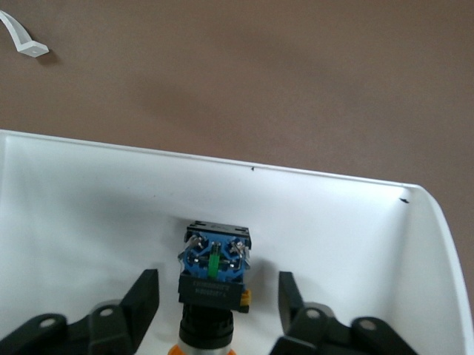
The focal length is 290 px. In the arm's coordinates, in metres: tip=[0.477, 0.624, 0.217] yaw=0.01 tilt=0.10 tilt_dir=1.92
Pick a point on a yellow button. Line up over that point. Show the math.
Yellow button: pixel (212, 278)
Where the gripper would land: (220, 282)
Offset right in the picture: about -0.002 m
Offset up in the picture: about 0.010 m
Picture right, in the arm's axes = (cos(yaw), sin(yaw)) = (cos(0.01), sin(0.01)) = (1.000, 0.010)
Picture up, in the arm's axes = (-sin(yaw), cos(yaw)) = (-0.010, 1.000)
Move = offset right * picture right + offset up * picture up = -0.002 * (1.000, 0.010) + 0.010 * (-0.010, 1.000) = (-0.002, 0.010) m
New position = tip + move = (0.477, 0.624) + (-0.002, 0.010) = (0.475, 0.634) m
Length of the move = sqrt((-0.002)^2 + 0.010^2) = 0.010 m
Lined up before the move (within 0.02 m)? 0.010 < 0.02, so yes
